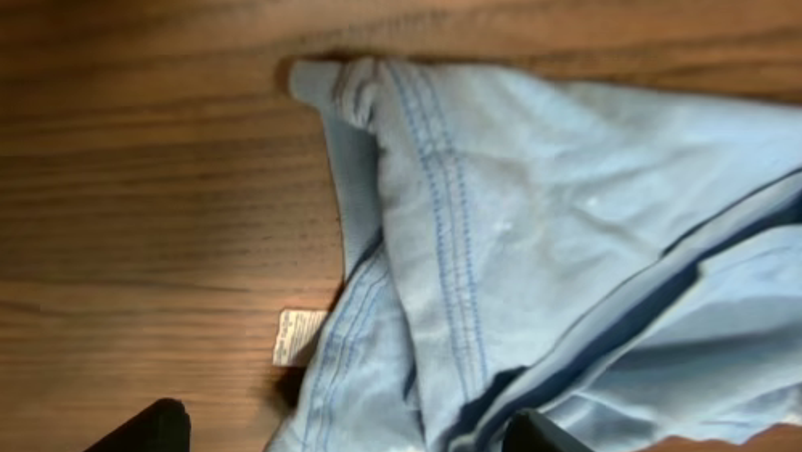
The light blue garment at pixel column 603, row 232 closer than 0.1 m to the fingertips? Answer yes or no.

no

